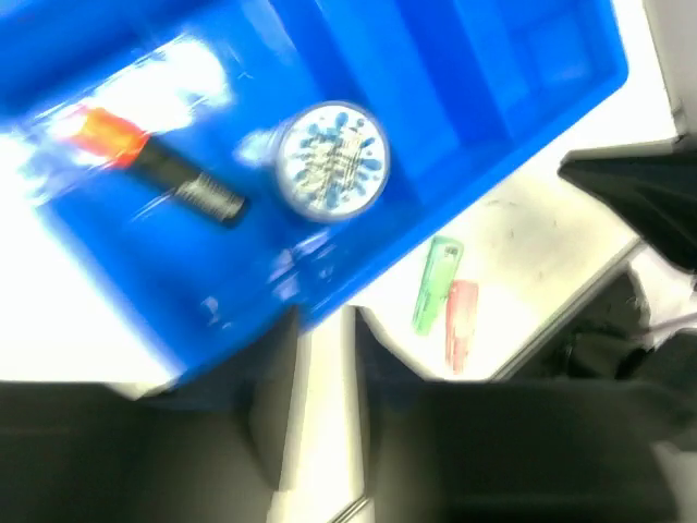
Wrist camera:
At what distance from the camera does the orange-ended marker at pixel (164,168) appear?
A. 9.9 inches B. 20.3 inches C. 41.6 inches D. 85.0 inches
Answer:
A.
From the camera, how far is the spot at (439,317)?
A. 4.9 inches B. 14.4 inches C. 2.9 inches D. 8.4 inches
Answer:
B.
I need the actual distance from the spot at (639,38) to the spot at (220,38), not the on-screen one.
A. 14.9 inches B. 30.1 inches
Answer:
A.
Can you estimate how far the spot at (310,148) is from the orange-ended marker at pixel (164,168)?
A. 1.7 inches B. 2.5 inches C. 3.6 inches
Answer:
C.
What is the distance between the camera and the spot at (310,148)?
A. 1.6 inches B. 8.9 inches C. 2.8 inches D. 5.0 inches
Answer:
B.
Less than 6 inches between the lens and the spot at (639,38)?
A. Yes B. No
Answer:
B.
